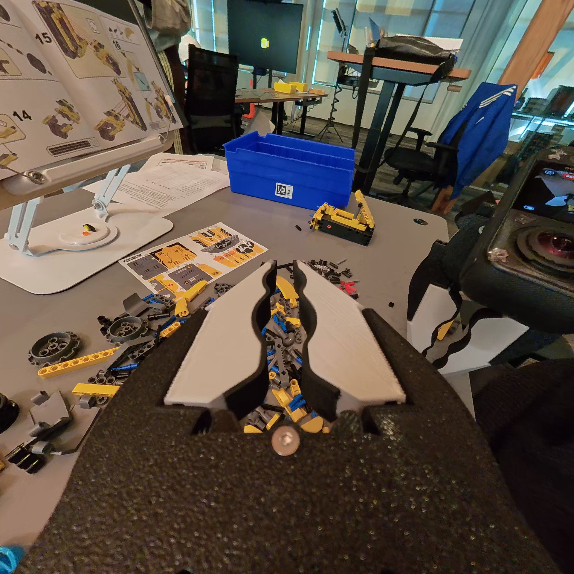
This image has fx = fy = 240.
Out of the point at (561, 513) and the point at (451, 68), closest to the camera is the point at (561, 513).
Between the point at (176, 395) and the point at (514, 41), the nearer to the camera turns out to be the point at (176, 395).
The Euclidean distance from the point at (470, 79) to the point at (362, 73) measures 5.6 meters.
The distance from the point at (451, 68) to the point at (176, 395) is 1.8 meters.
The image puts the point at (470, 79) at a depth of 4.8 meters.
